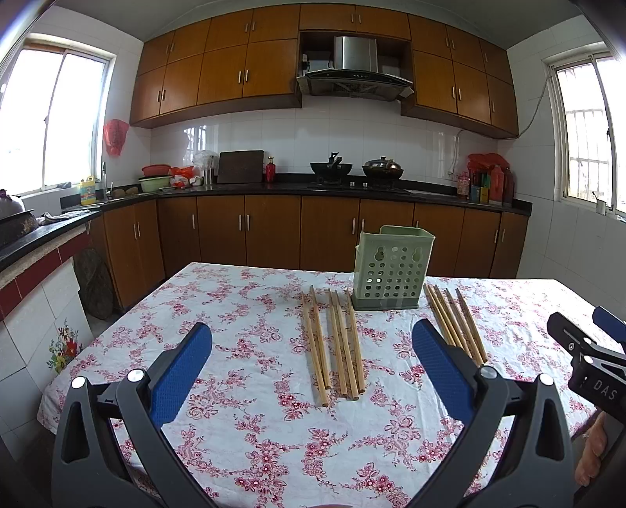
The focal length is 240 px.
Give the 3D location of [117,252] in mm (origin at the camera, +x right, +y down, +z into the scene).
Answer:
(-1226, -9, 1160)

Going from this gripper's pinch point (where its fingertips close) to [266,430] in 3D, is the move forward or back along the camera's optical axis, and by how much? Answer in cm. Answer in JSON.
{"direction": "forward", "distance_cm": 5.3}

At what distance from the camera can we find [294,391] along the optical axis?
23.6 centimetres

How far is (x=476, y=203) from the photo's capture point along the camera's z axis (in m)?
1.490

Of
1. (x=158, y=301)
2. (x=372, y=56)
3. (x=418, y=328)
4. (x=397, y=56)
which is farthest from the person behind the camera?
(x=397, y=56)

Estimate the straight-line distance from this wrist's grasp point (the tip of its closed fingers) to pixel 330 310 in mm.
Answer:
283

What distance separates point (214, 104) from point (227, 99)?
14.7 cm

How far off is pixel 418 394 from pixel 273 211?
141.4cm

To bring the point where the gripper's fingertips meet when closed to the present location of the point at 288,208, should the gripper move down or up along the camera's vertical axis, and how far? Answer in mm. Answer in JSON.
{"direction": "up", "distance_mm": 324}

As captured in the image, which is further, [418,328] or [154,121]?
[154,121]

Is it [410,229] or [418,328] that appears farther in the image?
[410,229]

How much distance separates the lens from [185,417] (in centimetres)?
17.9

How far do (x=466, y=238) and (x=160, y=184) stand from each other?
2.524 meters

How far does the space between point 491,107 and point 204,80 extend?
237.1 cm

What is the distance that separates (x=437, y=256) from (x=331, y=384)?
157.0 centimetres

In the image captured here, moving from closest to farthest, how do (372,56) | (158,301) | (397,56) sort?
1. (158,301)
2. (372,56)
3. (397,56)

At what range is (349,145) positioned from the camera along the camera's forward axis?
1.868 m

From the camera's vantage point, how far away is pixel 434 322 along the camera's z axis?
1.195 feet

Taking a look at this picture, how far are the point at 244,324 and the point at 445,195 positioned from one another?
1.934 m

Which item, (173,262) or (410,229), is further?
(173,262)

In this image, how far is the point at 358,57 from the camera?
4.458 feet

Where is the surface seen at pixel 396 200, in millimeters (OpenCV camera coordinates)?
(537, -341, 1454)

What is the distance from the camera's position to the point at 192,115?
5.571 ft

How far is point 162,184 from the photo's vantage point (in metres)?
1.784

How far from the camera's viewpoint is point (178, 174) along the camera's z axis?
6.106 ft

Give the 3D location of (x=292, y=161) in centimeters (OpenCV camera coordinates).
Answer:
(-16.5, -78.4, 193.3)

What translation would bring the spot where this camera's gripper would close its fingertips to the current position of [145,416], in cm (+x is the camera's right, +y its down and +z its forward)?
(-4.7, 1.1, -8.6)
